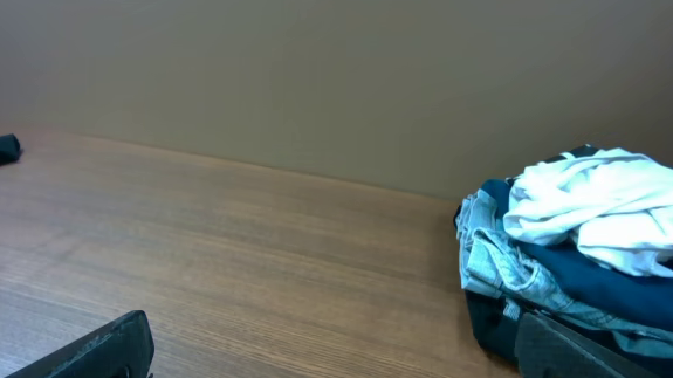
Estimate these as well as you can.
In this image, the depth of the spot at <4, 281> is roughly 368 mm.
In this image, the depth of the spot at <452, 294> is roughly 402 mm.
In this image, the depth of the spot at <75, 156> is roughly 654 mm.
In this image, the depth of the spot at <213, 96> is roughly 643 mm.
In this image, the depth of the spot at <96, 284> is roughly 372 mm.
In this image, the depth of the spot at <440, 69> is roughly 534 mm.
